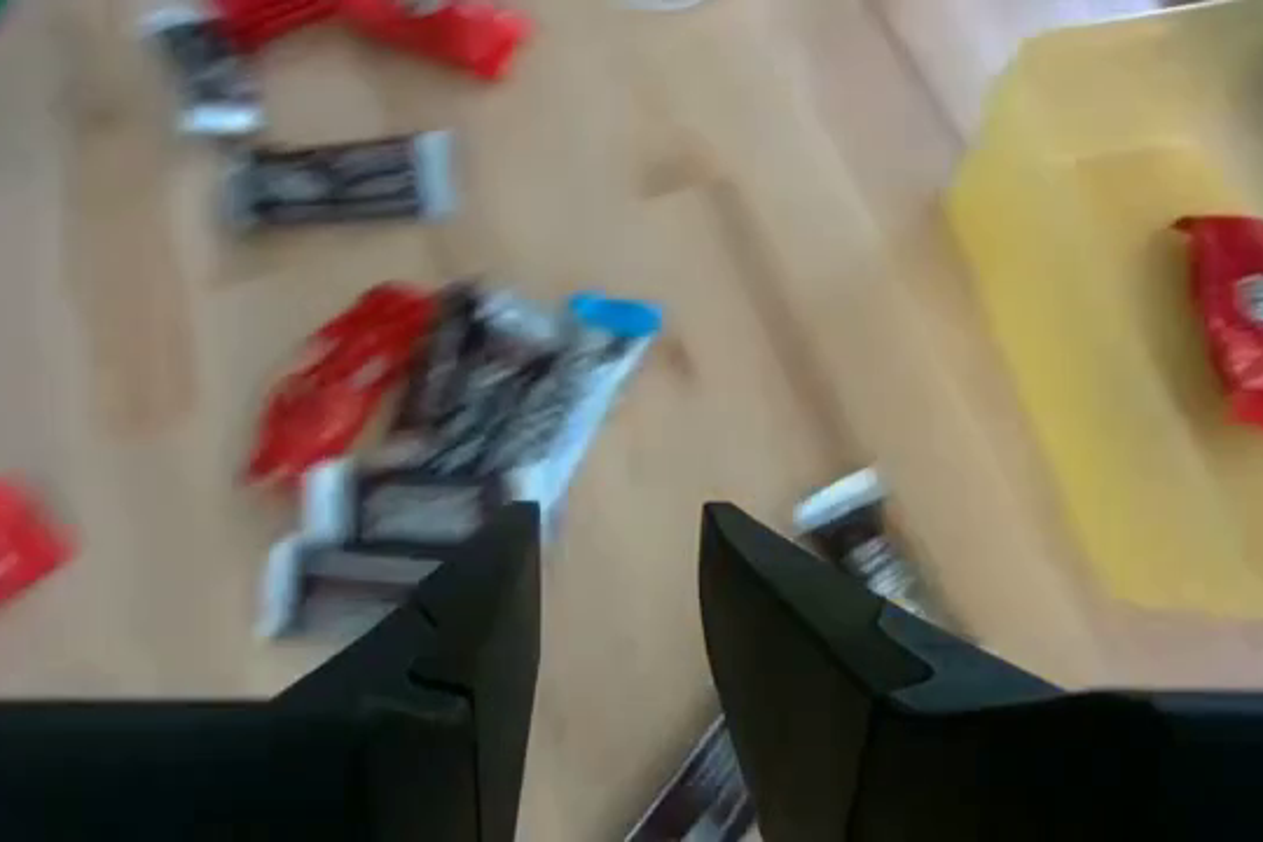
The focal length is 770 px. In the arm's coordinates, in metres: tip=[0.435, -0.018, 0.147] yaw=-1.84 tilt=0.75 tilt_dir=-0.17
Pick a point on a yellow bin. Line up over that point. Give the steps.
Yellow bin: at (1154, 108)
Going straight down, the gripper lands at: (635, 645)
Error right in the picture ≈ 0.197 m
Error up in the picture ≈ 0.188 m
Picture right, in the arm's axes = (cos(yaw), sin(yaw)) = (cos(-1.84), sin(-1.84)) = (-0.266, -0.964)
Picture up, in the arm's axes = (-sin(yaw), cos(yaw)) = (0.964, -0.266)
Move = error right * picture right + error up * picture up = 0.197 * (-0.266, -0.964) + 0.188 * (0.964, -0.266) = (0.129, -0.240) m
Target = tip + move = (0.435, -0.018) + (0.129, -0.240) = (0.564, -0.258) m
Distance to move = sqrt(0.129^2 + (-0.240)^2) = 0.272 m
Lined up before moving (within 0.02 m)? 0.272 >= 0.02, so no
